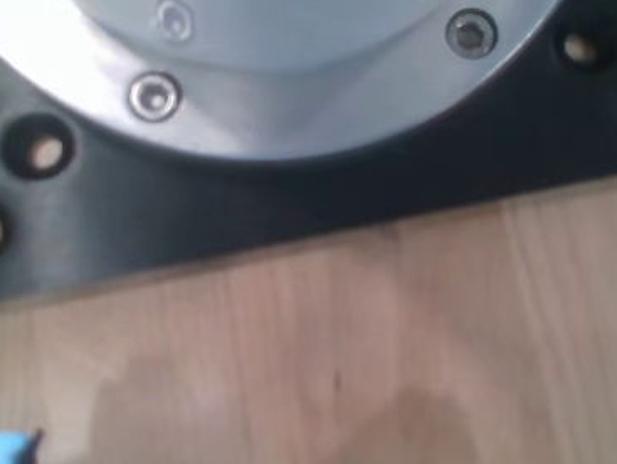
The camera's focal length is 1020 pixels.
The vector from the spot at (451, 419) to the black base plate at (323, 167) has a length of 5.0 centimeters.
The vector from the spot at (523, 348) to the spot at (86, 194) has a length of 8.1 centimeters.
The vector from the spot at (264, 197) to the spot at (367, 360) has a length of 3.6 centimeters.
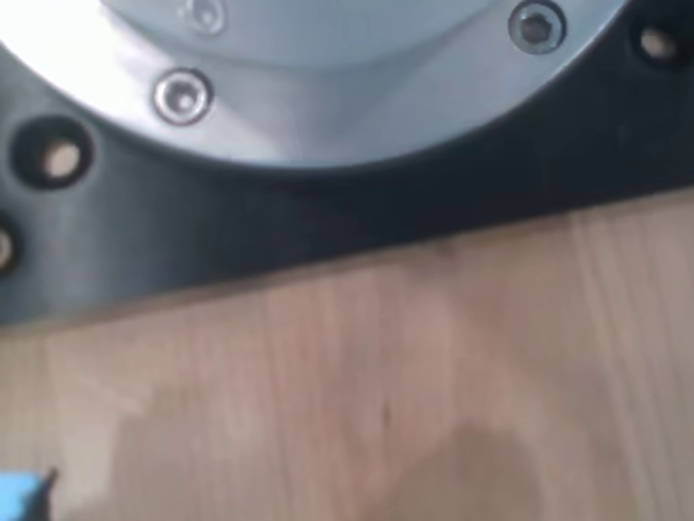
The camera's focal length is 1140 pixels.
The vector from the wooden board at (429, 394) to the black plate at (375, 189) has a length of 3.5 centimeters.
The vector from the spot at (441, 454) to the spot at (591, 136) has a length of 5.5 centimeters.
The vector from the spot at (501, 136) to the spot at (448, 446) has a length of 4.9 centimeters.
